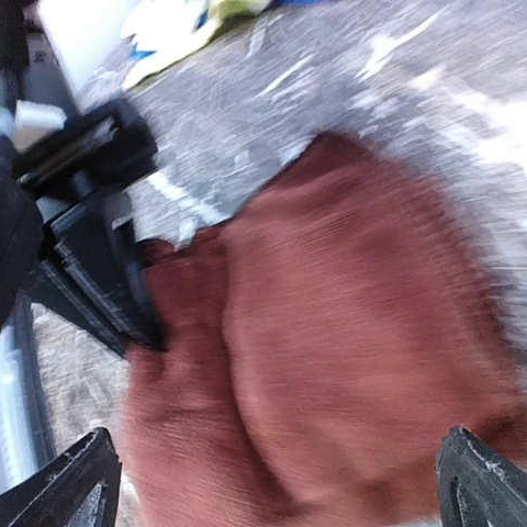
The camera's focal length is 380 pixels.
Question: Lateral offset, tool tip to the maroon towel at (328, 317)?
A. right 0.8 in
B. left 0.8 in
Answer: A.

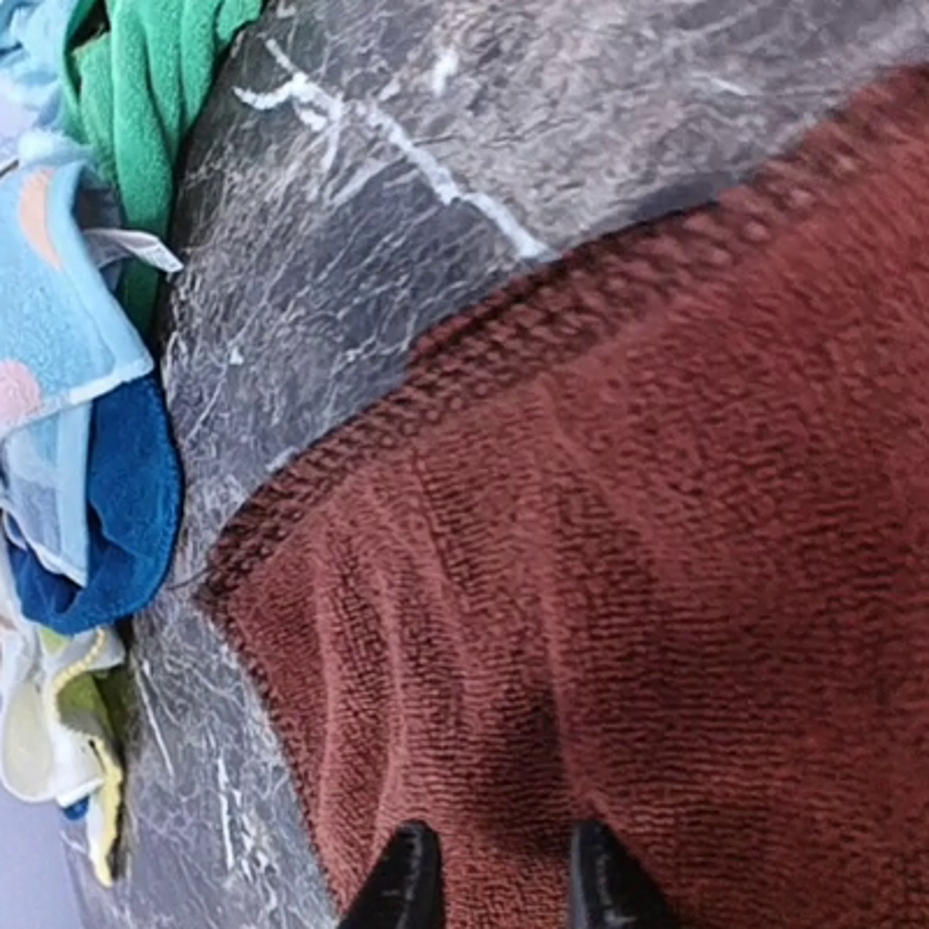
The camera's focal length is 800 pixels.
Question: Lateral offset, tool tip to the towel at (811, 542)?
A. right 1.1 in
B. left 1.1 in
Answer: A.

